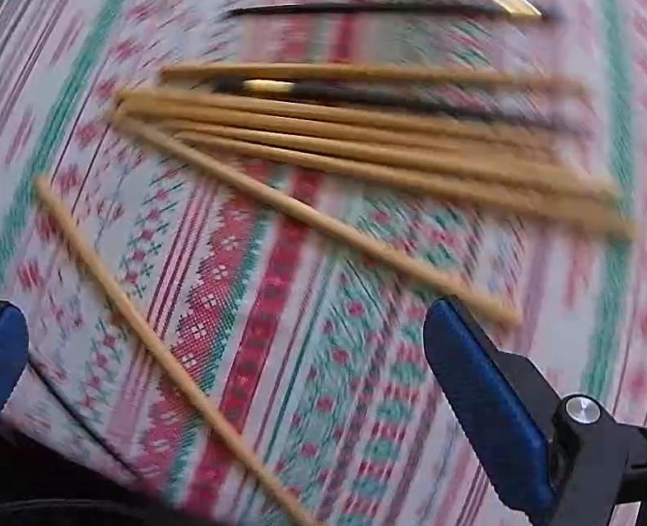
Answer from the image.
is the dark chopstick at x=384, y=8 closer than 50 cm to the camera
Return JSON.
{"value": true}
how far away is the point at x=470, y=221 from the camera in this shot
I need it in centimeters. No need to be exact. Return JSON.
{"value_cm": 23}
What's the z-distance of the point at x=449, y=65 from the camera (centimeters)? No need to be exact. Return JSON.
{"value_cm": 25}
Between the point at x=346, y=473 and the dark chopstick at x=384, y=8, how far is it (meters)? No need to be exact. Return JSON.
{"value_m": 0.24}
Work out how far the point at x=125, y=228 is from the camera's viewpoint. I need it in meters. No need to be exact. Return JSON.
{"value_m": 0.24}
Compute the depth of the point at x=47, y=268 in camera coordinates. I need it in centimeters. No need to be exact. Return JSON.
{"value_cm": 24}
